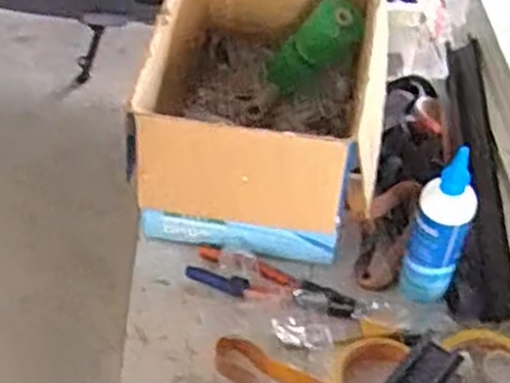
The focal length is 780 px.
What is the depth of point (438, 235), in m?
0.774
